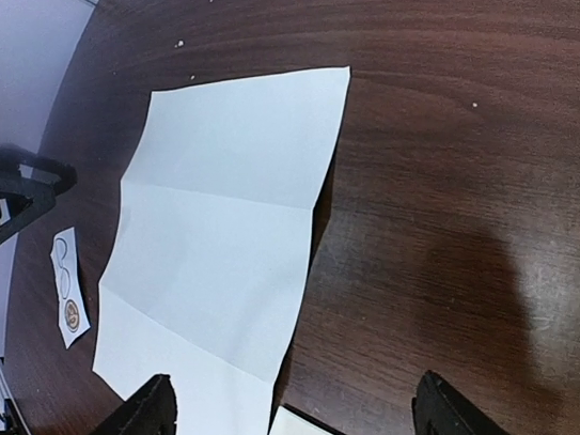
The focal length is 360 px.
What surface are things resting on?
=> They are resting on a dark brown wood-grain surface.
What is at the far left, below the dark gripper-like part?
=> A small white strip with circular markings
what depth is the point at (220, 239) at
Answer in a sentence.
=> The distance from the camera to the point at (220, 239) is 21.2 centimetres.
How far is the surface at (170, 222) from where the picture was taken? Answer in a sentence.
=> The distance from the camera to the surface at (170, 222) is 24.2 centimetres.
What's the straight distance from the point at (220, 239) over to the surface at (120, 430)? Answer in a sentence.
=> The vector from the point at (220, 239) to the surface at (120, 430) has a length of 15.3 centimetres.
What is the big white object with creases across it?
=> It is a sheet of paper that has been folded and opened out.
